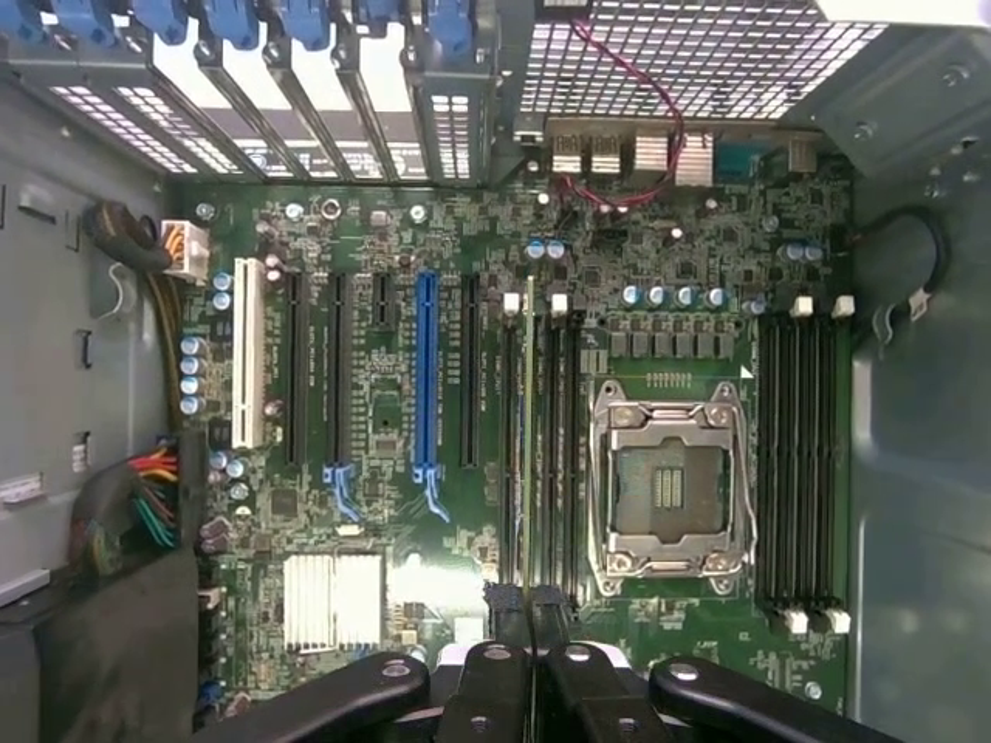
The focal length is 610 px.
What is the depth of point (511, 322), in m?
0.286
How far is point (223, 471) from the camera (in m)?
0.283
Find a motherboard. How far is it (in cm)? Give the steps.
Position in the image: (438, 318)
Endpoints: (211, 444), (845, 436)
Size in pixels = sqrt((845 - 211)**2 + (444 - 436)**2) = 634 px
Physical size ~ 30.3 cm
Distance from the camera = focal length * physical size / size in pixels = 610 * 30.3 / 634 = 29.2 cm
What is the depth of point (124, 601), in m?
0.209
